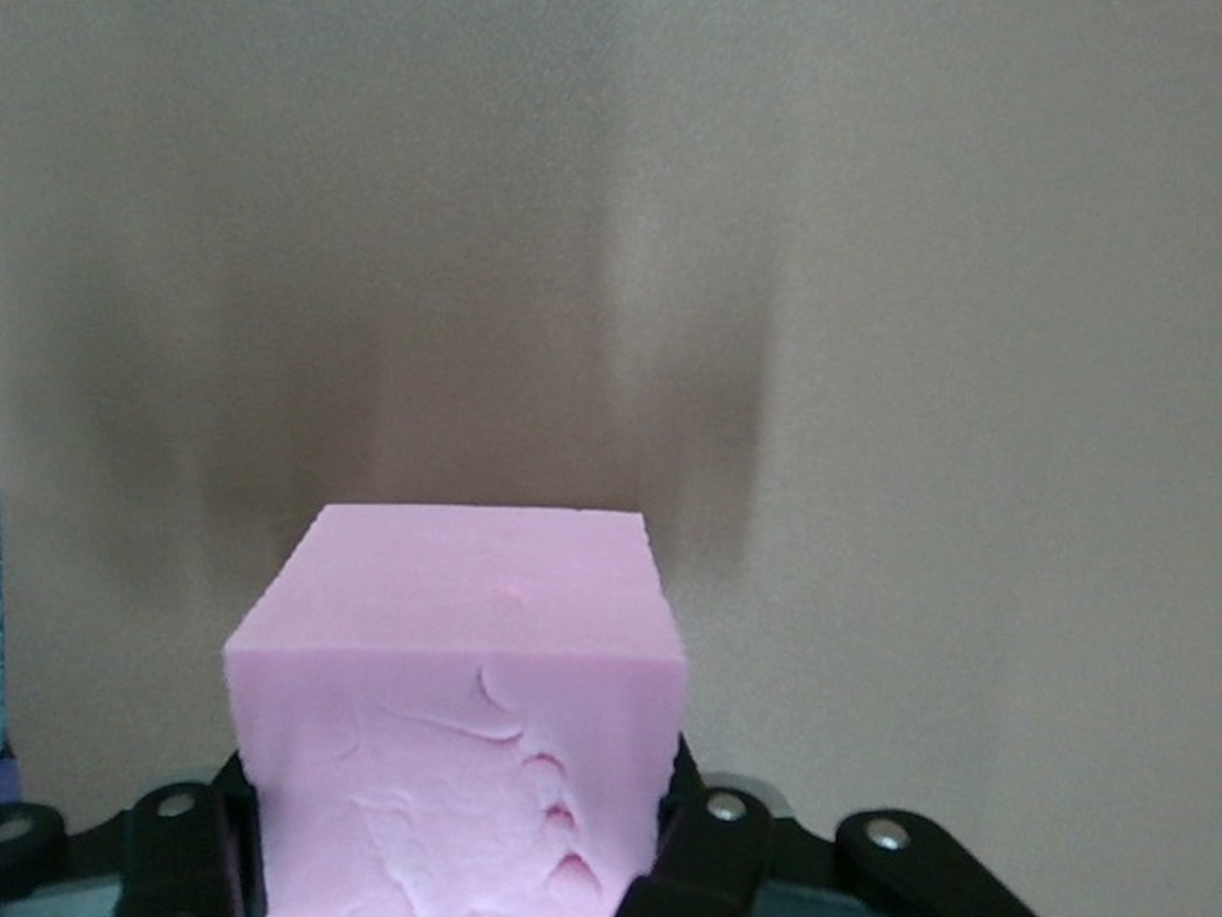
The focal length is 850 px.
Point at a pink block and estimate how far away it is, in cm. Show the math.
Position in the image: (459, 676)
Opposite edges: (238, 728), (679, 728)
Size in the image = 679 − 238 = 441 px
True size ≈ 5.9 cm
Depth = focal length × true size / size in the image = 850 × 5.9 / 441 = 11.4 cm
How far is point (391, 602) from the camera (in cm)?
12.3
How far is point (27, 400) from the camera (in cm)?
16.3
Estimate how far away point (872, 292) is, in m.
0.161
